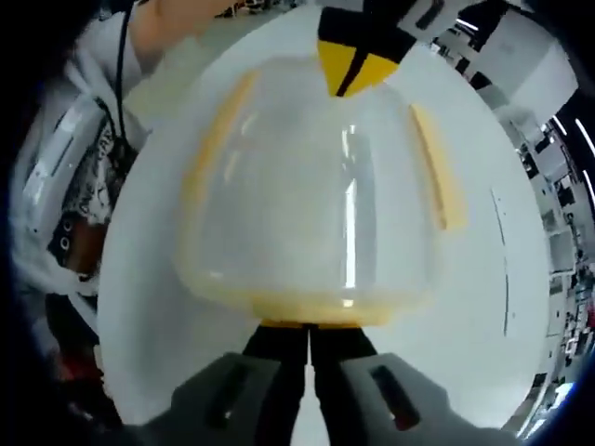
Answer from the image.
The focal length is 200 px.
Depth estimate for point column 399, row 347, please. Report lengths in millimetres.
I'd estimate 138 mm.
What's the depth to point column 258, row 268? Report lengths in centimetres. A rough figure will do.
Close to 14 cm.
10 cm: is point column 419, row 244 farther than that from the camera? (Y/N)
Y
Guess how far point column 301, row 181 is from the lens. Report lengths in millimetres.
About 176 mm.
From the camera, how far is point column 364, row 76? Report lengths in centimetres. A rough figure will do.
Around 9 cm.
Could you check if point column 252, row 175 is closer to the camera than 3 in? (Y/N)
N
